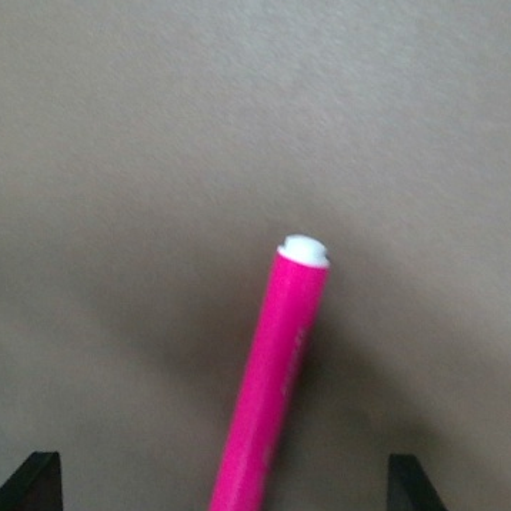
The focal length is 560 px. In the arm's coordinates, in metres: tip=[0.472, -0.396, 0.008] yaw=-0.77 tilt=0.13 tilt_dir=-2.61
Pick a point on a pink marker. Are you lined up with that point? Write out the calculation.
Pink marker: at (271, 410)
Going straight down, the gripper lands at: (228, 455)
Offset right in the picture ≈ 0.014 m
Offset up in the picture ≈ 0.015 m
Picture right, in the arm's axes = (cos(yaw), sin(yaw)) = (cos(-0.77), sin(-0.77)) = (0.718, -0.696)
Picture up, in the arm's axes = (-sin(yaw), cos(yaw)) = (0.696, 0.718)
Move = offset right × picture right + offset up × picture up = 0.014 × (0.718, -0.696) + 0.015 × (0.696, 0.718) = (0.020, 0.001) m
Goal = tip + move = (0.472, -0.396) + (0.020, 0.001) = (0.492, -0.395) m
Distance to move = √(0.020² + 0.001²) = 0.02002 m
Lined up (within 0.02 m)? 0.02002 ≥ 0.02, so no
